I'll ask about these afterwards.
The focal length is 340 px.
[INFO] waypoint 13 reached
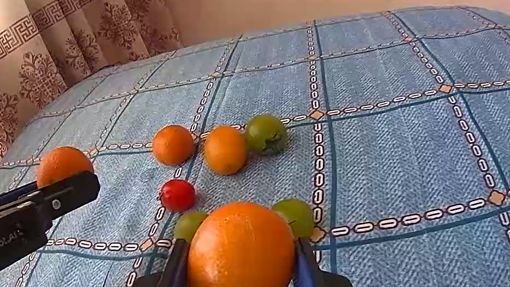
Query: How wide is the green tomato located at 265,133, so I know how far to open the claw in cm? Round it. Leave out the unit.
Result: 3
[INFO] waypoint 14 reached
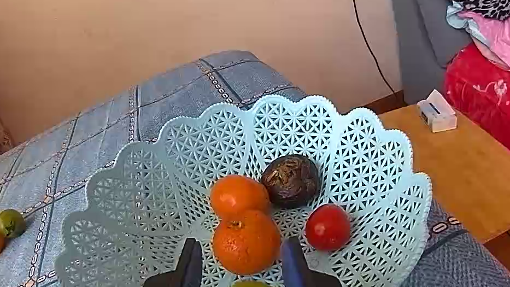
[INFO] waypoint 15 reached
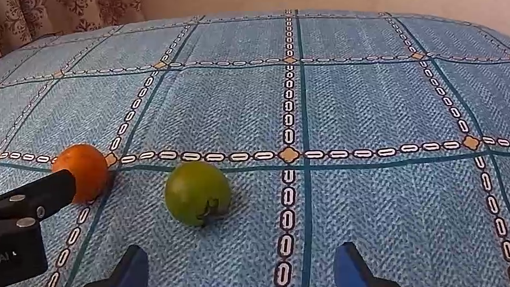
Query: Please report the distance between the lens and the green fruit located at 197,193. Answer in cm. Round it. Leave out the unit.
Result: 17
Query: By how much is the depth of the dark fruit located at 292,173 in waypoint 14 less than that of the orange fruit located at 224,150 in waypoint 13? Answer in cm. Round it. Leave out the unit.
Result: 4
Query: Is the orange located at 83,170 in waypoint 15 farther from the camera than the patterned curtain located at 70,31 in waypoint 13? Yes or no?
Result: No
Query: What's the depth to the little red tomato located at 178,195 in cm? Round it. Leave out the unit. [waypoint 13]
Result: 25
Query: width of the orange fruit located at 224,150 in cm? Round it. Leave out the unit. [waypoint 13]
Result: 4
